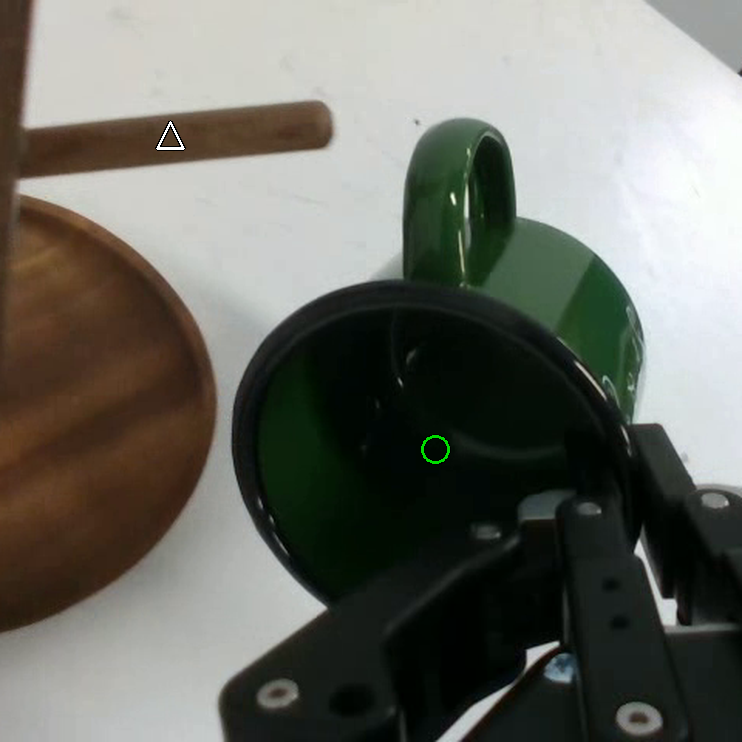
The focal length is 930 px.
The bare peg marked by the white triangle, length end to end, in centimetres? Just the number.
5.9
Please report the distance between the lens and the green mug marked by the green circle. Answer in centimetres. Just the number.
24.1
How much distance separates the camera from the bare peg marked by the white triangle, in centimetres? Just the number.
18.1
